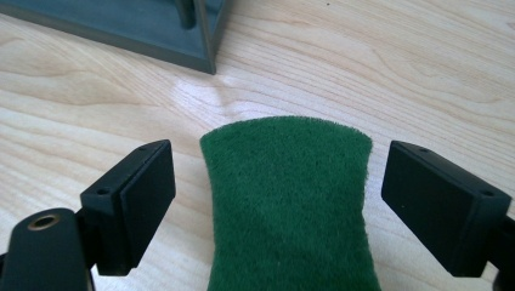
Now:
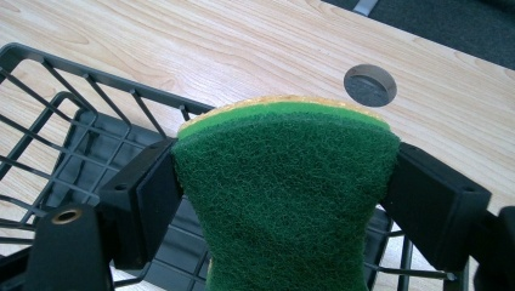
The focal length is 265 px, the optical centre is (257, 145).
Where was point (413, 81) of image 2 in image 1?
out of view
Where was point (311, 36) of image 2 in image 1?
out of view
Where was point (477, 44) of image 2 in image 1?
out of view
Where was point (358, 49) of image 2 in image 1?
out of view
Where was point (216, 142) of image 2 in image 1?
moved
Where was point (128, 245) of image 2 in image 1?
on the gripper
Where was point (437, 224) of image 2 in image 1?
on the gripper
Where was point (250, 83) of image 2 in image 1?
out of view
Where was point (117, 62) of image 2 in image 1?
out of view
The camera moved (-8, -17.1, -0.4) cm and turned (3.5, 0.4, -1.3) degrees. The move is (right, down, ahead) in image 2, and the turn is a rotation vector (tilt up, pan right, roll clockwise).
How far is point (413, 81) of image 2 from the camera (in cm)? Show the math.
Same point in image 1: out of view, so can't triangulate
Depth by eye ≈ 25.5 cm
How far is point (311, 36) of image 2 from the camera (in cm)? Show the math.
Same point in image 1: out of view, so can't triangulate
Depth by eye ≈ 27.7 cm
